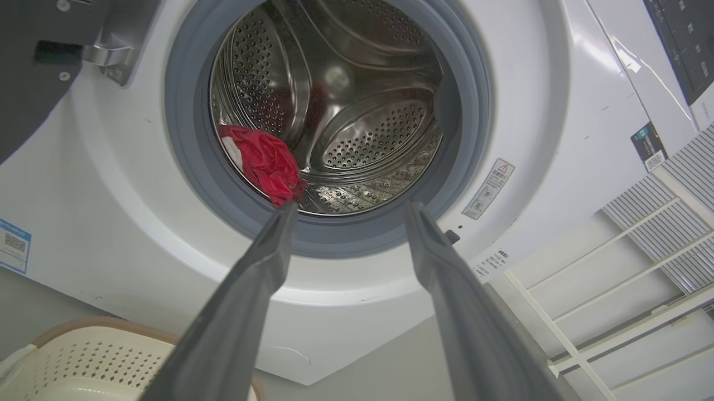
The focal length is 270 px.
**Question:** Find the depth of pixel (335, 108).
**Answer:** Roughly 66.1 centimeters

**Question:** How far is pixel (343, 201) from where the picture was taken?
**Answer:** Roughly 68.9 centimeters

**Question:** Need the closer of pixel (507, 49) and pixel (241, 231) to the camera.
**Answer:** Pixel (507, 49)

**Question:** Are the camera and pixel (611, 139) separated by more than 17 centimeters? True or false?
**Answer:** True

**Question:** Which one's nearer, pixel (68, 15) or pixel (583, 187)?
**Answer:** Pixel (68, 15)

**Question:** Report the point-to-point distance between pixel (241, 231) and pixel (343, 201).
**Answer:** Roughly 34.8 centimeters

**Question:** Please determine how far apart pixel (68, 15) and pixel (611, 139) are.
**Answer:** Roughly 48.5 centimeters

